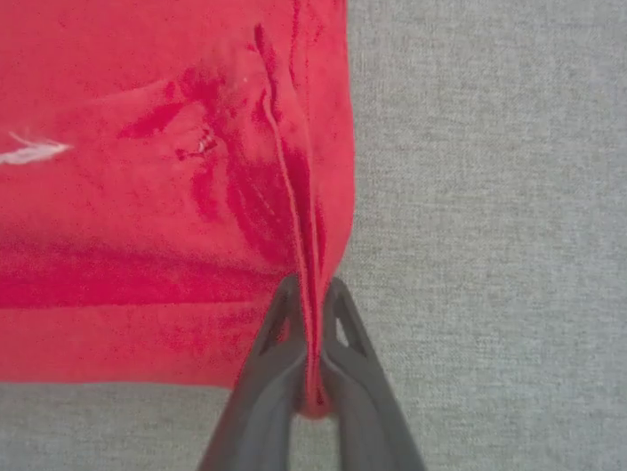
### What's the depth of the spot at (170, 223) in this frame? Use millimetres. Roughly is fine.
128

### Next, the distance between the spot at (92, 346) and the spot at (363, 462). Use millimetres. Roughly is fine.
106

### Which is closer to the camera if you compare the spot at (110, 36) and the spot at (363, 462)?
spot at (363, 462)

